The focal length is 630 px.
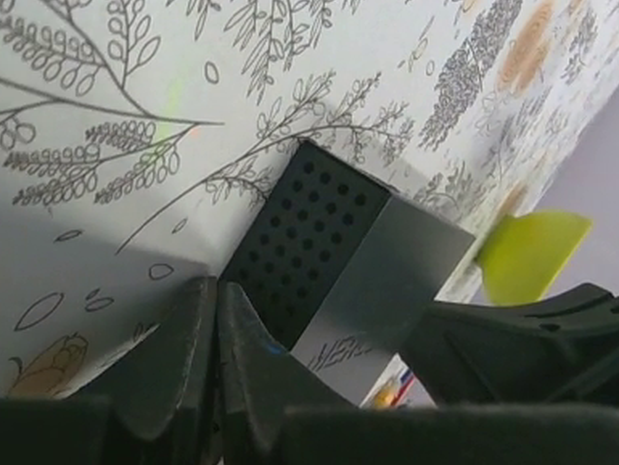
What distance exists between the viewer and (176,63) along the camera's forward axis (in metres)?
0.097

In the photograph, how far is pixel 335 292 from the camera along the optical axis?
15.8 centimetres

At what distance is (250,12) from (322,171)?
0.053m

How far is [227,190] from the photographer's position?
0.440ft

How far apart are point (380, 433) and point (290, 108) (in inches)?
4.34

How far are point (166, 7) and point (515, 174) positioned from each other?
414 millimetres

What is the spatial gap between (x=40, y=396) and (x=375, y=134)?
11.7 cm

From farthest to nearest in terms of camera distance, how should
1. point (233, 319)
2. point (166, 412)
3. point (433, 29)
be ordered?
point (433, 29)
point (233, 319)
point (166, 412)

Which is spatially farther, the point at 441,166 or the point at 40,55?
the point at 441,166

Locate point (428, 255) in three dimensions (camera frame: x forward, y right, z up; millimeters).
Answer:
(225, 40, -8)

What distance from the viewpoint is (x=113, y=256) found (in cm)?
11.2

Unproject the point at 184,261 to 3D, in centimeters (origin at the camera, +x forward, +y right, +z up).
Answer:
(13.6, -2.7, -0.6)

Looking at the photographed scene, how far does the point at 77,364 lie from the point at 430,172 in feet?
0.596

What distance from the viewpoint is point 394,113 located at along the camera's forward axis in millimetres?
192

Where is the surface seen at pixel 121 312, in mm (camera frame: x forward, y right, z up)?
(127, -39, -17)

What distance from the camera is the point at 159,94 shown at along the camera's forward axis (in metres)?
0.098

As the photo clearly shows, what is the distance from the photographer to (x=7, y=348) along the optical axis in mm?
102

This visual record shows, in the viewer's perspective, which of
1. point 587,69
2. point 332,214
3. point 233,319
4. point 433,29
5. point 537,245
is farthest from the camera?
point 537,245

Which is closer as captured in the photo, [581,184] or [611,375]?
[611,375]

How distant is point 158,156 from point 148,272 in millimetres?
30

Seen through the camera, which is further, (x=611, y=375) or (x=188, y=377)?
(x=611, y=375)

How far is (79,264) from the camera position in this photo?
0.106 m

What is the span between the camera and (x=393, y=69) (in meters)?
0.171
